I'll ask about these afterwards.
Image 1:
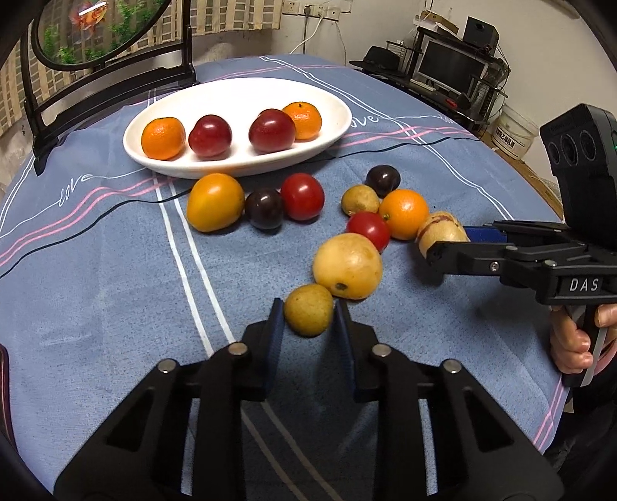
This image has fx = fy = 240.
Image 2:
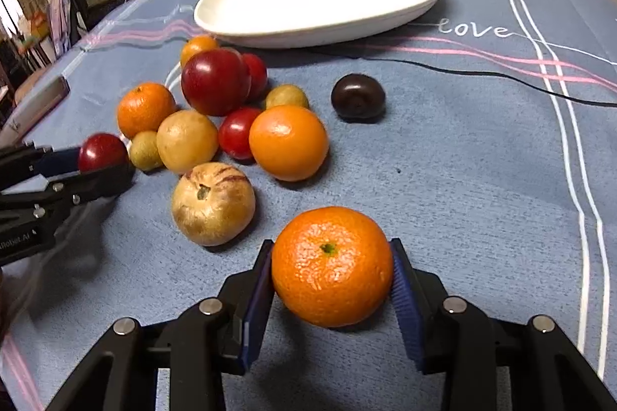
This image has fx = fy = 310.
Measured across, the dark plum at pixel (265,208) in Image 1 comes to 2.4 cm.
